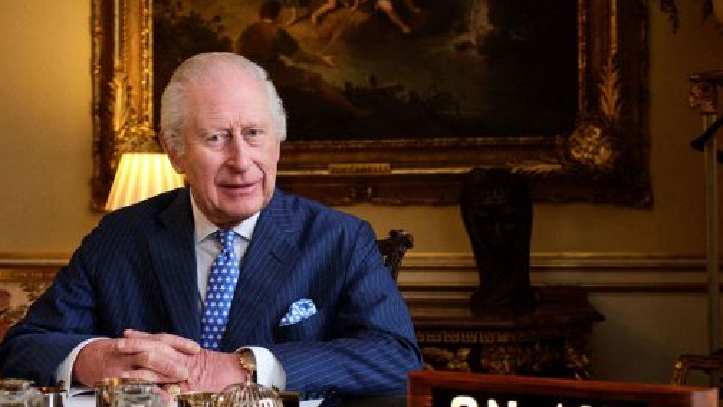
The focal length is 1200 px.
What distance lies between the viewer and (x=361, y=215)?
546 cm

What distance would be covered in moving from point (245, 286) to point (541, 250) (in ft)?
8.77

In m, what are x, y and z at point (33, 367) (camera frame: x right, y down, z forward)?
(-0.73, 0.37, 2.63)

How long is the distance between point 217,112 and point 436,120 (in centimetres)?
255

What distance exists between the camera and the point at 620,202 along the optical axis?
17.2 feet

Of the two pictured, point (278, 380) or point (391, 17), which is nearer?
point (278, 380)

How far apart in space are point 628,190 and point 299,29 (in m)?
1.61

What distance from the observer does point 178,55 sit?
5565 mm

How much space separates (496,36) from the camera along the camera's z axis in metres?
5.28

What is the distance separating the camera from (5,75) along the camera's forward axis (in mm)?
5777

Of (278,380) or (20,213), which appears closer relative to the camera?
(278,380)

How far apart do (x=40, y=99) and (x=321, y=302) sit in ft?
10.8

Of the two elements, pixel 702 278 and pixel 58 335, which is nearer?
pixel 58 335

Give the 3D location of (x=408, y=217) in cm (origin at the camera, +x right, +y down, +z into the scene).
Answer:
(21, 6, 542)

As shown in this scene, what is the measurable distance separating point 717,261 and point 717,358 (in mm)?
1316

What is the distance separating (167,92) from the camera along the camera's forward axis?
2987 mm

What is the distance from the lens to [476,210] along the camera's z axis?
15.8ft

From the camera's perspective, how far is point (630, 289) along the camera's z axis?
5281 millimetres

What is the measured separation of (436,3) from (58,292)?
2836 mm

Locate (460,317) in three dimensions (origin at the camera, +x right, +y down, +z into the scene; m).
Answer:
(0.38, 0.44, 4.69)

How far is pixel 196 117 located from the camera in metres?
2.89
